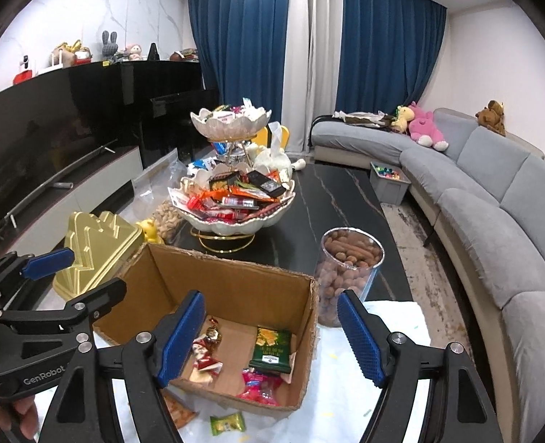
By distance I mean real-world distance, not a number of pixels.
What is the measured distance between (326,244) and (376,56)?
8.470ft

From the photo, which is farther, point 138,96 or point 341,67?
point 341,67

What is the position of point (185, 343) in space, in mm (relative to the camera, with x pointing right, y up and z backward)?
(-38, -52, -80)

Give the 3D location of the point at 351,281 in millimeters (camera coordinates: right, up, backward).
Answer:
(109, -82, -287)

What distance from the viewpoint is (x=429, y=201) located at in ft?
3.60

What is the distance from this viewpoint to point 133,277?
9.78 inches

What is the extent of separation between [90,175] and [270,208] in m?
1.27

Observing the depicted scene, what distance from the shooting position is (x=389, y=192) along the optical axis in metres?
1.48

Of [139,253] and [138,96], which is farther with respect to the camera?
[138,96]

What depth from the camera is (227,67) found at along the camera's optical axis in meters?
2.04

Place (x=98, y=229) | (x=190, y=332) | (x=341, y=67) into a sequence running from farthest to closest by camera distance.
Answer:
(x=341, y=67), (x=98, y=229), (x=190, y=332)

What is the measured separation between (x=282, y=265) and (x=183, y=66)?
2.47 meters

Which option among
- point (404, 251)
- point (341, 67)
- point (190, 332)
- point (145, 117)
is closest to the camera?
point (190, 332)

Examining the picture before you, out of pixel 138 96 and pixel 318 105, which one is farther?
pixel 318 105

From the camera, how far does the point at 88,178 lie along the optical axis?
990mm

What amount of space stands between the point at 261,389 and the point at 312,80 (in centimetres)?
253.4

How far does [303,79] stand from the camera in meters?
2.02

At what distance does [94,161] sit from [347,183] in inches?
64.31

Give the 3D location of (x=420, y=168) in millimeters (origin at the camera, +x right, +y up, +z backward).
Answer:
(968, 358, -1196)

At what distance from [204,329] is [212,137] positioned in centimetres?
39.9

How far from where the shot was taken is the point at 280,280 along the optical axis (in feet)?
0.83

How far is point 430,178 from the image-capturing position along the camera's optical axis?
42.10 inches

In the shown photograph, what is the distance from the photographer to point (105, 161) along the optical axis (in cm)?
118.2
